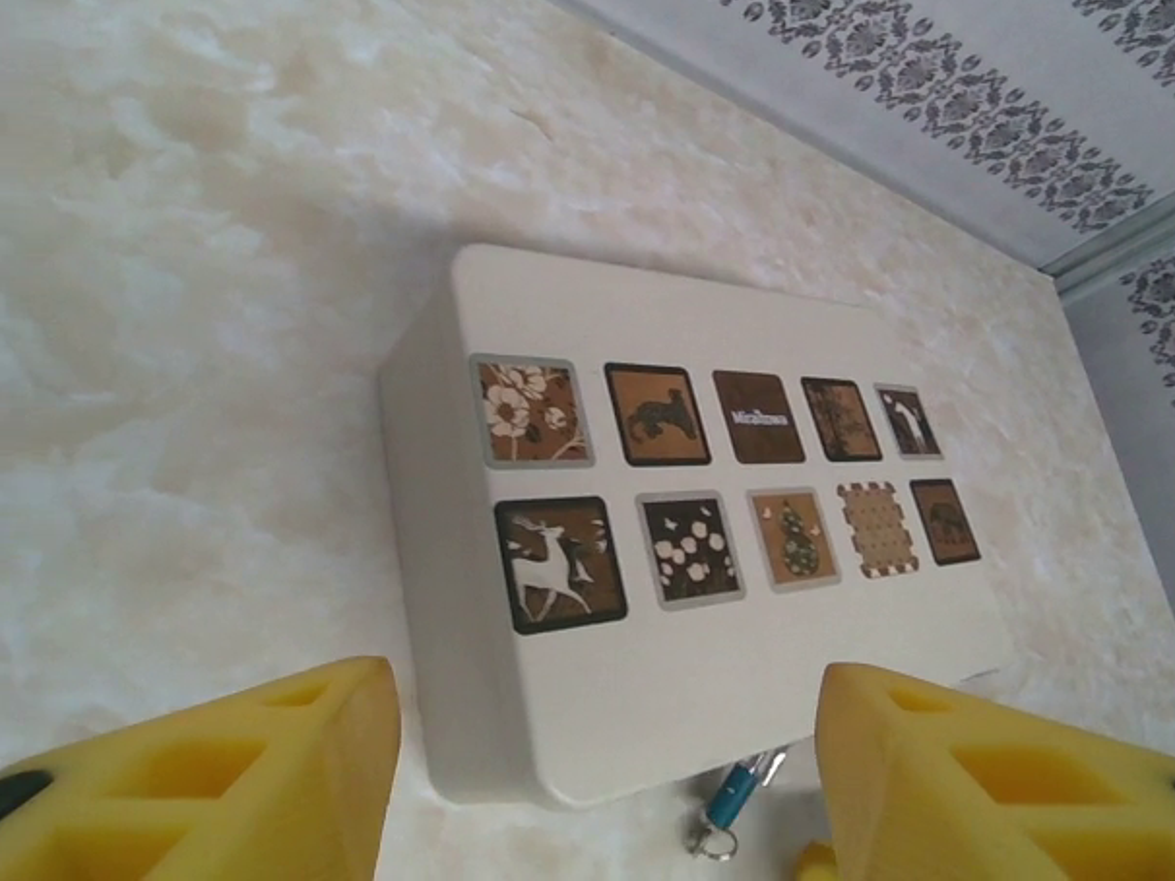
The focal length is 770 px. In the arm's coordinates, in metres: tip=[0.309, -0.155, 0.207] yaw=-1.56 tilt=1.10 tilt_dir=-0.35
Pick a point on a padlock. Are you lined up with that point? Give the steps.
Padlock: pixel (733, 796)
Spot straight below the gripper: (251, 795)
Error right in the image ≈ 0.173 m
Error up in the image ≈ 0.007 m
Image right, in the arm's axes = (cos(yaw), sin(yaw)) = (cos(-1.56), sin(-1.56)) = (0.011, -1.000)
Image up, in the arm's axes = (-sin(yaw), cos(yaw)) = (1.000, 0.011)
Move = error right * image right + error up * image up = 0.173 * (0.011, -1.000) + 0.007 * (1.000, 0.011) = (0.009, -0.173) m
Goal = tip + move = (0.309, -0.155) + (0.009, -0.173) = (0.318, -0.328) m
Distance to move = sqrt(0.009^2 + (-0.173)^2) = 0.173 m
Lined up (within 0.02 m)? 0.173 >= 0.02, so no
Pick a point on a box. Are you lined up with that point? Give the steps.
Box: pixel (712, 532)
Spot straight below the gripper: (251, 795)
Error right in the image ≈ 0.113 m
Error up in the image ≈ 0.083 m
Image right, in the arm's axes = (cos(yaw), sin(yaw)) = (cos(-1.56), sin(-1.56)) = (0.011, -1.000)
Image up, in the arm's axes = (-sin(yaw), cos(yaw)) = (1.000, 0.011)
Move = error right * image right + error up * image up = 0.113 * (0.011, -1.000) + 0.083 * (1.000, 0.011) = (0.084, -0.112) m
Goal = tip + move = (0.309, -0.155) + (0.084, -0.112) = (0.393, -0.267) m
Distance to move = sqrt(0.084^2 + (-0.112)^2) = 0.140 m
Lined up (within 0.02 m)? 0.140 >= 0.02, so no
